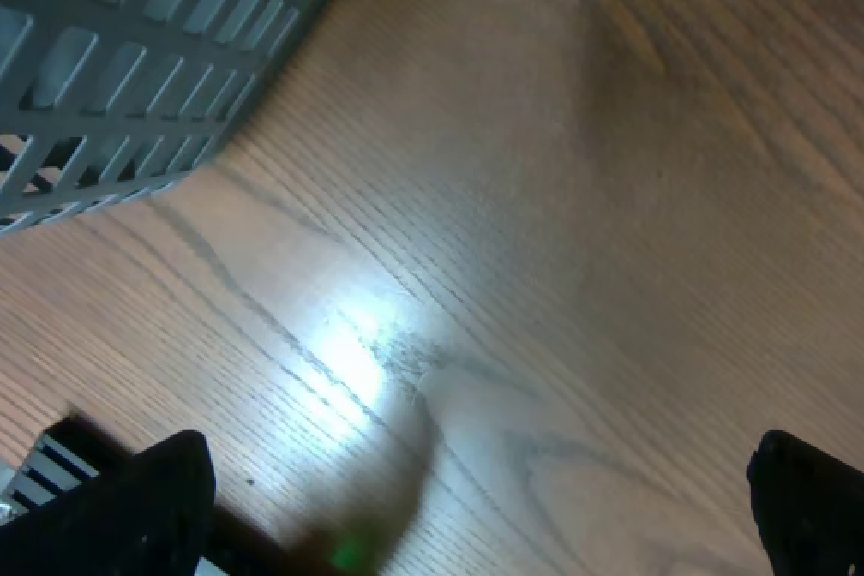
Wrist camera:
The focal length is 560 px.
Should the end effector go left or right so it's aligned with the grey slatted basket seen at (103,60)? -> Left.
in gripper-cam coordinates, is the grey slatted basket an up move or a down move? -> Up.
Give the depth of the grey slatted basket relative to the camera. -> 6.5 inches.
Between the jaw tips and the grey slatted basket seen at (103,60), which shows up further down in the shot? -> The jaw tips.
